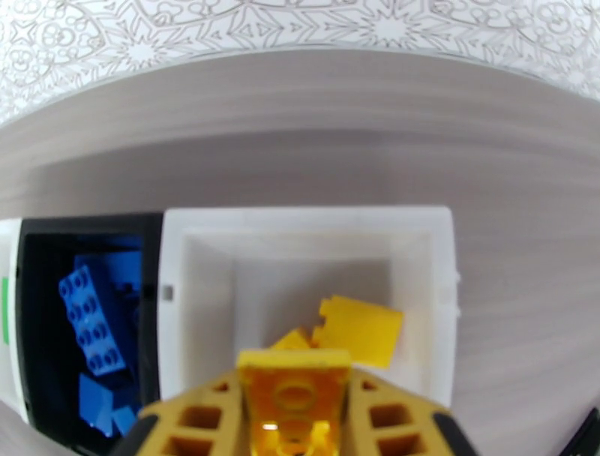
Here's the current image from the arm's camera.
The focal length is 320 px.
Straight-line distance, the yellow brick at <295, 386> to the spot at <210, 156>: 183 mm.
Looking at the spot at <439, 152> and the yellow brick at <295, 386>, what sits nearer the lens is the yellow brick at <295, 386>.
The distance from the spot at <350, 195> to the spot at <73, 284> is 186 mm.
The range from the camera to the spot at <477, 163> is 198 mm.
